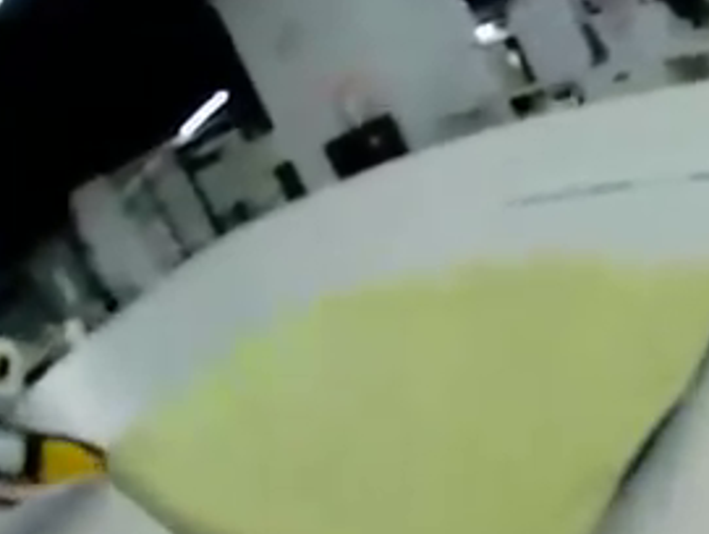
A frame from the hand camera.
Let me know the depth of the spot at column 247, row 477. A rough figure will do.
236 mm.
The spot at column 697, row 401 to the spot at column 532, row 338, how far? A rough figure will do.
80 mm.
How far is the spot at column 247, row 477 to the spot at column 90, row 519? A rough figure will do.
164 mm.
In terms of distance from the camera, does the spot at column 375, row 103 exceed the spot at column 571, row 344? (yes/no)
Yes.
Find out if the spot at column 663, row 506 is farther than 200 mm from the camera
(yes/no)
No.
